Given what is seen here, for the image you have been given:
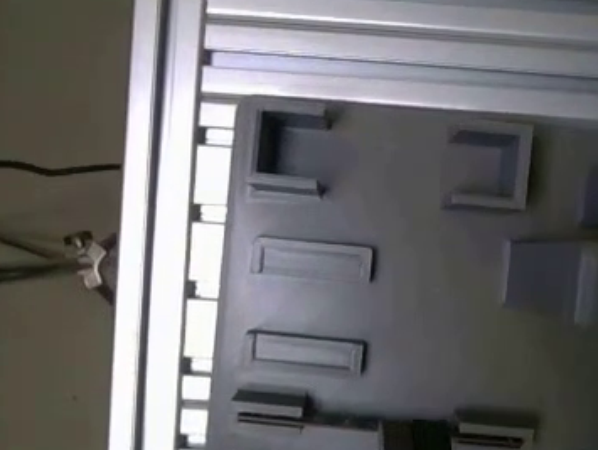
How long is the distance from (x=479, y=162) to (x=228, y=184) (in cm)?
12.6

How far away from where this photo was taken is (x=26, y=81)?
3.859ft

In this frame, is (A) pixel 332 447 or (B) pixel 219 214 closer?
(A) pixel 332 447

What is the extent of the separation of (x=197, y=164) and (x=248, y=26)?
75 mm

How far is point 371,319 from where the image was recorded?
330 mm

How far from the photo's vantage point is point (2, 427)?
1.16 metres

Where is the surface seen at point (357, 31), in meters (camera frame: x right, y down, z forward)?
(0.030, -0.098, 0.342)

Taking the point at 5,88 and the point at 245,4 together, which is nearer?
the point at 245,4

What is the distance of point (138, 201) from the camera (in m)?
0.35

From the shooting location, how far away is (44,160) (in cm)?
117.2

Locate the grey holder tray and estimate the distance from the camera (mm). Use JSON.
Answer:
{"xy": [427, 290], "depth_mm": 328}

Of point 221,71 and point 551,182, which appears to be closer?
point 551,182

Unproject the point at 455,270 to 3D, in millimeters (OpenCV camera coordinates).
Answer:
(78, 23, 327)

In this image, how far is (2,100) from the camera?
1.18 m

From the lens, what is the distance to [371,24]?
34.2cm

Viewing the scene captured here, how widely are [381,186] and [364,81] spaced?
5.5 cm

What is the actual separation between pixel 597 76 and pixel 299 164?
15.8 cm

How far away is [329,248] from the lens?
1.060 ft
